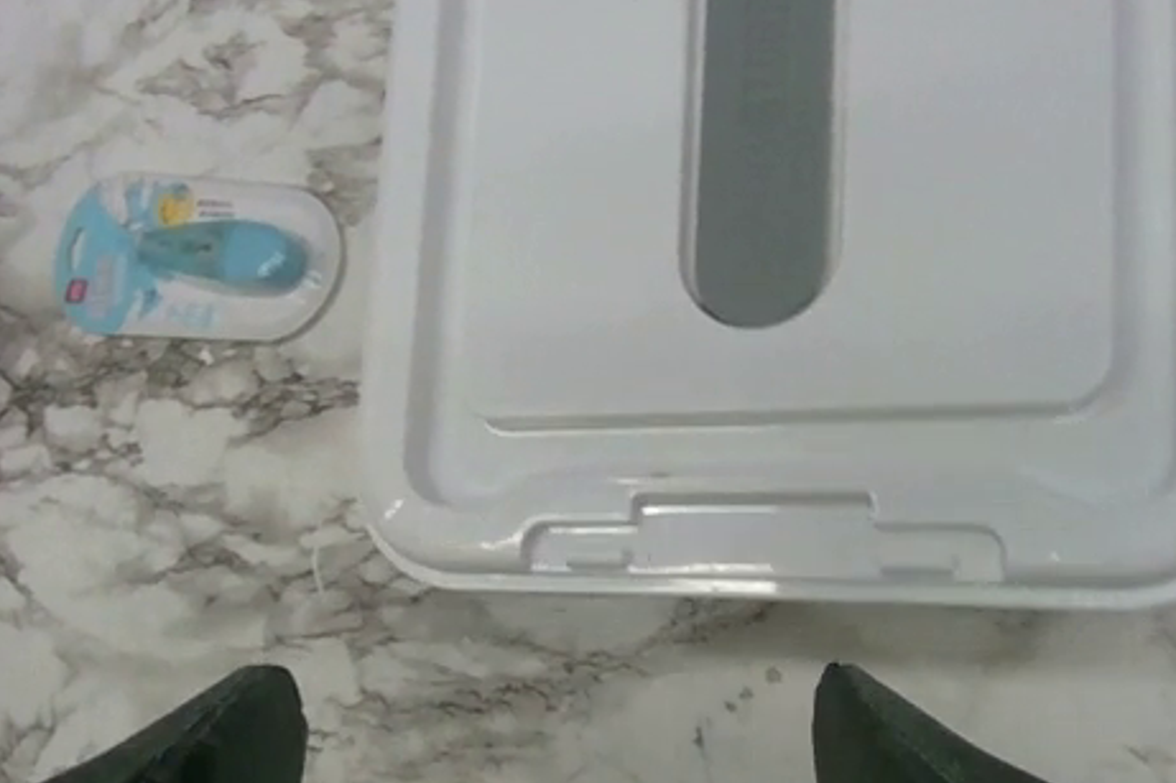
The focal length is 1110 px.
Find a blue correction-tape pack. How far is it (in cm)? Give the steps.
Location: (192, 258)
Edge pixels: (195, 337), (202, 179)
Span in the image = sqrt((202 - 195)^2 + (337 - 179)^2) = 158 px
Actual span ≈ 7.6 cm
Distance = focal length * actual span / span in the image = 1110 * 7.6 / 158 = 53.4 cm
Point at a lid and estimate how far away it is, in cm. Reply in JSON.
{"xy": [837, 335], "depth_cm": 24.3}
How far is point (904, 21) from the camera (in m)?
0.245
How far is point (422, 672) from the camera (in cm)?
44.7
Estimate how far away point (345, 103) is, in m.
0.494
